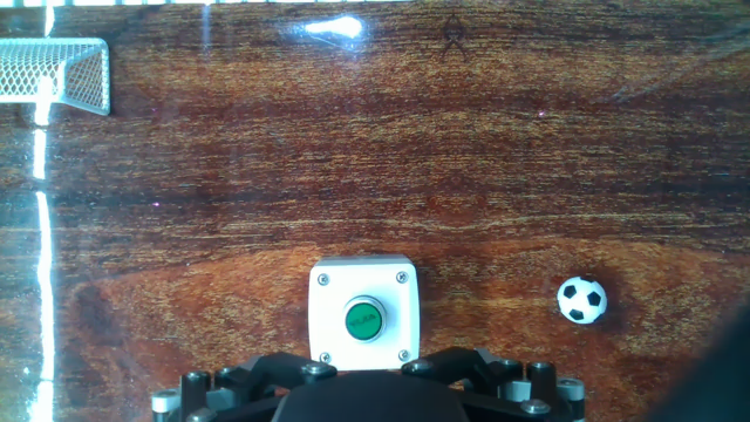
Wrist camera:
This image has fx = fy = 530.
Q: Estimate the distance that separates the soccer ball near (581,297) and the green button near (363,315).
A: 0.17 metres
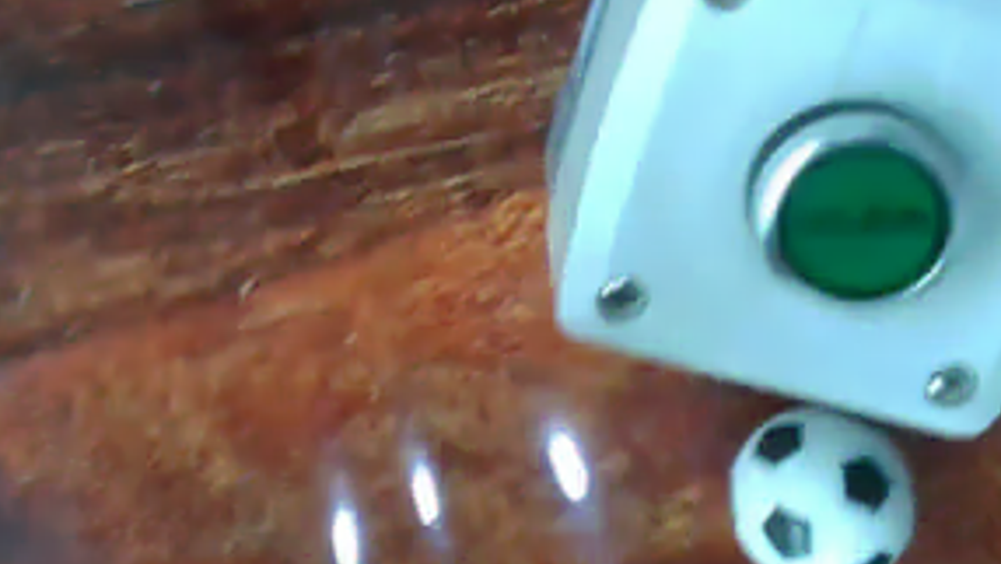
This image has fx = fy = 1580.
Q: Estimate the distance that separates the green button near (862,232) and the soccer ball near (824,485).
A: 0.09 metres
